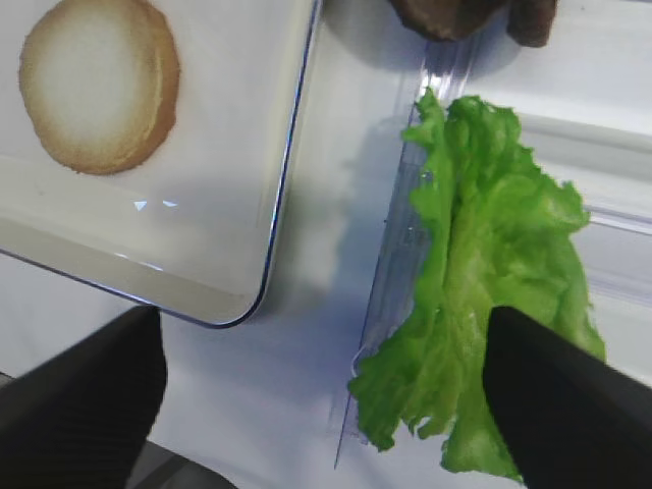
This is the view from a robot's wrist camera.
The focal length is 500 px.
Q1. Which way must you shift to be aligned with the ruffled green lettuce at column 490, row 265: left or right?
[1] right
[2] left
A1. 1

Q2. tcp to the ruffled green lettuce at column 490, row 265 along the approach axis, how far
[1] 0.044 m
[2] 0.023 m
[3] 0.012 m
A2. 2

